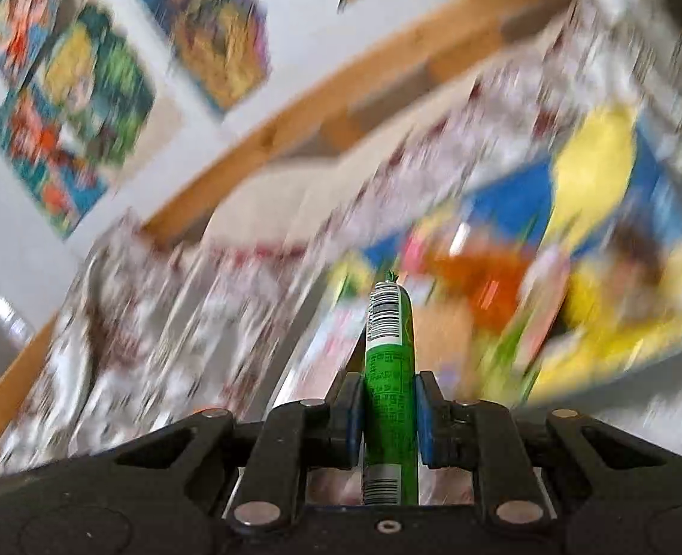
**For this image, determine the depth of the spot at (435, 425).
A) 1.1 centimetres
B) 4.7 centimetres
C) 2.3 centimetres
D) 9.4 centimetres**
D) 9.4 centimetres

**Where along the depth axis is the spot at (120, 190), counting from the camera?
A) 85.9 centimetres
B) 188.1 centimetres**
A) 85.9 centimetres

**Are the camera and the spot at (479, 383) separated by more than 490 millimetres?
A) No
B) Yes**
A) No

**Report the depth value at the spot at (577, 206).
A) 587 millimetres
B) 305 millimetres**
B) 305 millimetres

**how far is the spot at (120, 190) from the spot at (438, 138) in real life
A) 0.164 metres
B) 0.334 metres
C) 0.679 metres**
C) 0.679 metres

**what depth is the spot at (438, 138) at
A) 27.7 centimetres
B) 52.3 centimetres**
B) 52.3 centimetres

